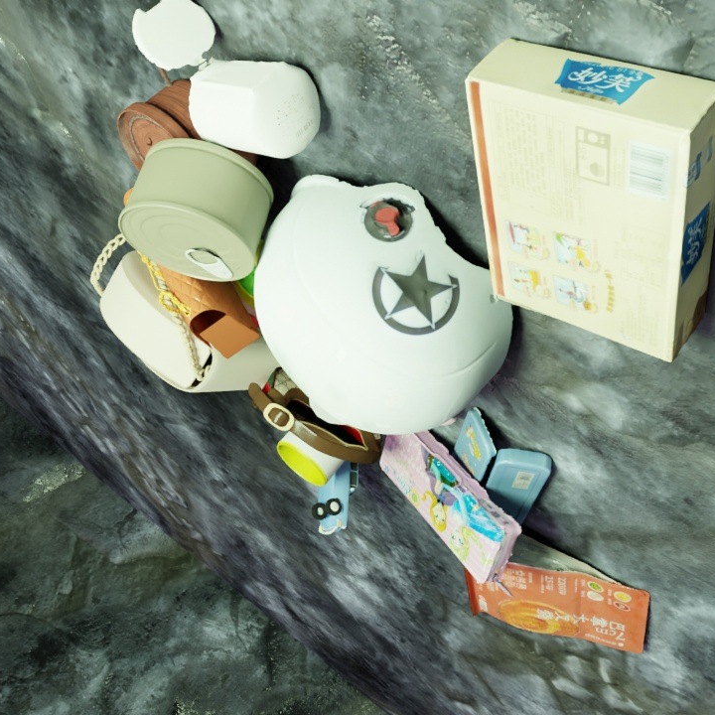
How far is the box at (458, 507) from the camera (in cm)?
108.0
